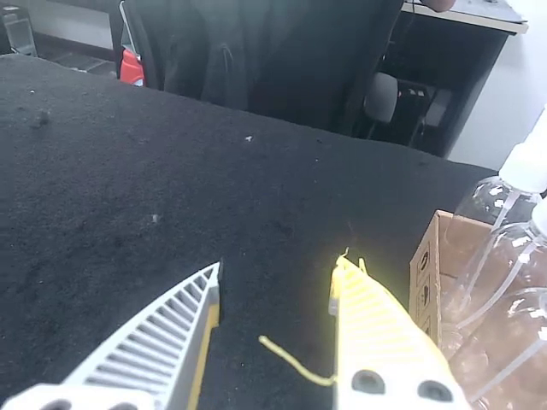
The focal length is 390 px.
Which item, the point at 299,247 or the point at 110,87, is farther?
the point at 110,87

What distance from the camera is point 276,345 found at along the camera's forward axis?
0.782 feet

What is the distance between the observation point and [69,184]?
33.7cm

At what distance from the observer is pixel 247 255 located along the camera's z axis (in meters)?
0.293

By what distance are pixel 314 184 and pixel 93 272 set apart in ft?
0.674

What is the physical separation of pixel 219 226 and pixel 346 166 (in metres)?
0.160

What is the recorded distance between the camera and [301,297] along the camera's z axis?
0.269 m

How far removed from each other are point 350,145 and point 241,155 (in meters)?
0.126

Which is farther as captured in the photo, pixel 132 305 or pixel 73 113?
pixel 73 113

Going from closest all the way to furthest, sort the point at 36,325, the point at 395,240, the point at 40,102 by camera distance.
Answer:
the point at 36,325 < the point at 395,240 < the point at 40,102

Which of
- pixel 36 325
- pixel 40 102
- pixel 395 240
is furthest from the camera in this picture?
pixel 40 102

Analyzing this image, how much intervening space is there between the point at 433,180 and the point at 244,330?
0.261m

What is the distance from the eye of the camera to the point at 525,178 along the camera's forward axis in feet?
0.583

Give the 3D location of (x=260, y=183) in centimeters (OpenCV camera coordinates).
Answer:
(-0.4, -1.7, 36.6)

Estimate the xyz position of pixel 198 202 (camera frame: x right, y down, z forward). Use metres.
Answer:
(-0.057, 0.001, 0.336)

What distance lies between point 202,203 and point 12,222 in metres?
0.143

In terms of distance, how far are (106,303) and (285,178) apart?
0.195m

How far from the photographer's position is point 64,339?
0.229m

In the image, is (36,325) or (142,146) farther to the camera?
(142,146)

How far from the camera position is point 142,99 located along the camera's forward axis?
18.71 inches

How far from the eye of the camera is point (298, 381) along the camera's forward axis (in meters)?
0.223

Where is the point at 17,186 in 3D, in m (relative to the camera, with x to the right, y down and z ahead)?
(-0.208, -0.012, 0.329)

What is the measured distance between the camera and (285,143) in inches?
16.75
